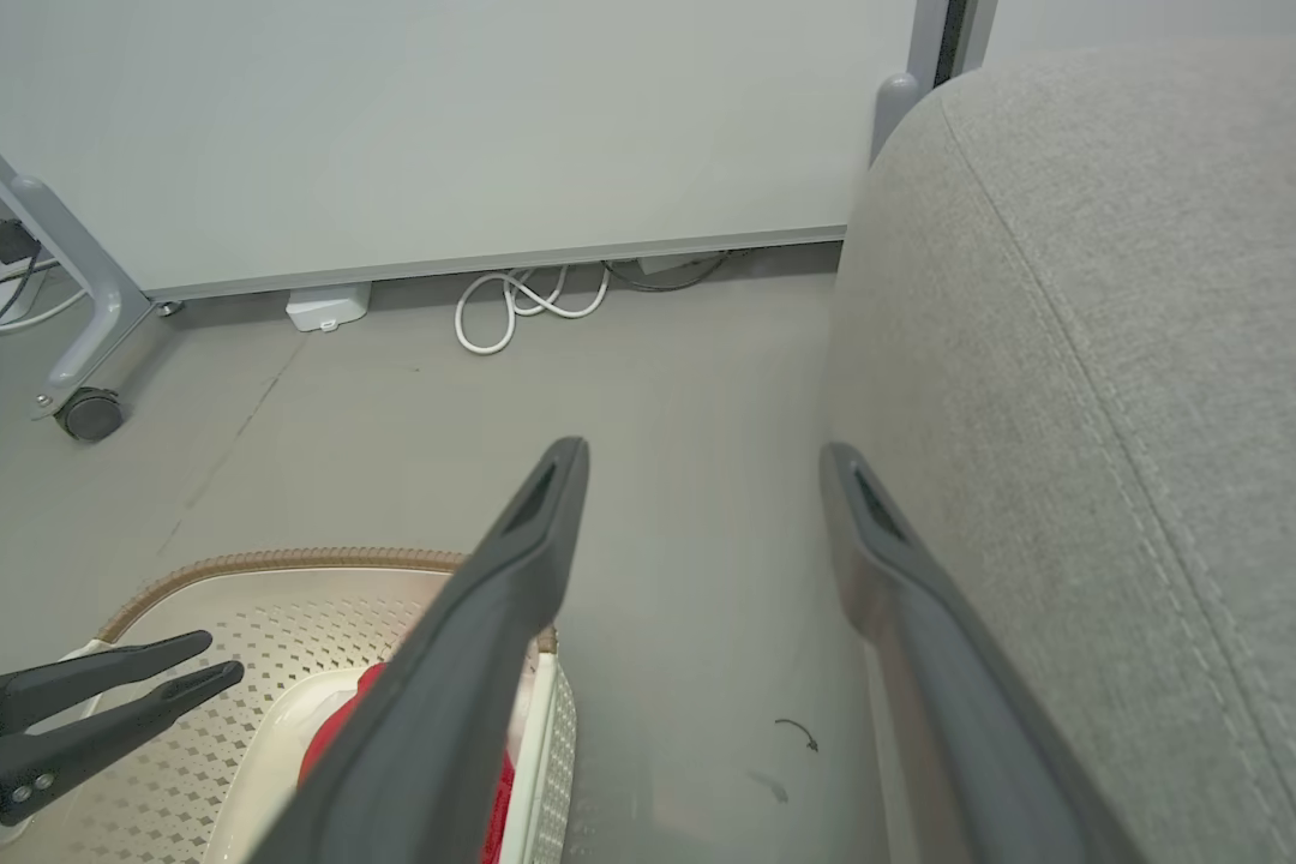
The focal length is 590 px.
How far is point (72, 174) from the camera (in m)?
0.599
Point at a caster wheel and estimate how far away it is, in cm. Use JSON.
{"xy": [91, 418], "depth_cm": 64.7}
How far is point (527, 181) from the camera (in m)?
0.633
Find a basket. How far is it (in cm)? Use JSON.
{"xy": [305, 610], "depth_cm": 39.0}
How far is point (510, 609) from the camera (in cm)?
7.5
